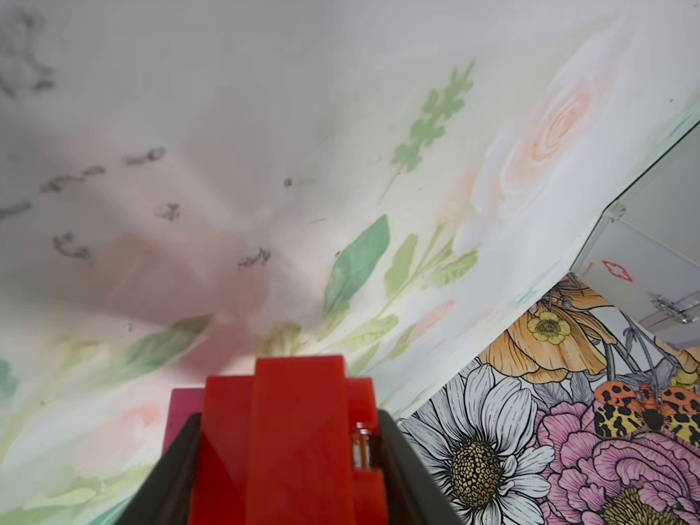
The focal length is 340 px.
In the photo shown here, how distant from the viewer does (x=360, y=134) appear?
97 mm

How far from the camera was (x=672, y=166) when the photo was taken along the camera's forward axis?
45.3 cm

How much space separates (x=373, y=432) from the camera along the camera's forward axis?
9.4 centimetres

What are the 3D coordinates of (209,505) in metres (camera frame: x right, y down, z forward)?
(-0.032, 0.050, 0.076)

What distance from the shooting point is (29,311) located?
0.064m

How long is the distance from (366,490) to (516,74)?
0.433 feet

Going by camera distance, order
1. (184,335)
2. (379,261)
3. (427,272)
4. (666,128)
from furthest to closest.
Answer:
(666,128)
(427,272)
(379,261)
(184,335)

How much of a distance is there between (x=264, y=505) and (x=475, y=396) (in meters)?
0.750

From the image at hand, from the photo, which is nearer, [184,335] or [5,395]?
[5,395]

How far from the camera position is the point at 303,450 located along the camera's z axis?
0.078 m

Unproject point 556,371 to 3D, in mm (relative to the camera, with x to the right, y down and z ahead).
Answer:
(370, 183, 732)

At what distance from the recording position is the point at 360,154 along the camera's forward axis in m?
0.103

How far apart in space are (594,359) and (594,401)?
0.067 meters

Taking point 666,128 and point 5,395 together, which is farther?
point 666,128

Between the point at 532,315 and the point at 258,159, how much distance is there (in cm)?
79.4

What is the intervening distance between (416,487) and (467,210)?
5.36 inches

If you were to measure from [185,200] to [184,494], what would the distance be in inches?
2.31

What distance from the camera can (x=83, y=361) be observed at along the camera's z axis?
0.272 feet

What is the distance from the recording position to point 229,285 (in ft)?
0.336

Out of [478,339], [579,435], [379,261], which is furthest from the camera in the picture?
[579,435]

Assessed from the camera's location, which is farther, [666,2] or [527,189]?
[527,189]

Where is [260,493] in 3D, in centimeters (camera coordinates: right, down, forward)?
(-1.9, 4.5, 7.4)

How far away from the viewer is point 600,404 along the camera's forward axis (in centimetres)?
70.1
